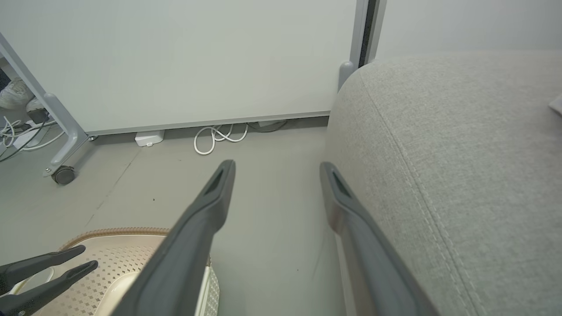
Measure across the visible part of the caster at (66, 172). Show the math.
Physical span ≈ 6.6 cm
Edges: (57, 182), (72, 167)
Span in pixels = √((72 − 57)² + (182 − 167)²) = 21 px
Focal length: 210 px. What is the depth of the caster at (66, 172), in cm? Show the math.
Depth = focal length × physical span / span in pixels = 210 × 6.6 / 21 = 66.0 cm
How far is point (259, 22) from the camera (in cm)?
54.1
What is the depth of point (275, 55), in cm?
59.9
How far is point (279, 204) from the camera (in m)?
0.571
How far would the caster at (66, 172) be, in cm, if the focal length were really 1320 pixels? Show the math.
Depth = focal length × physical span / span in pixels = 1320 × 6.6 / 21 = 414.9 cm
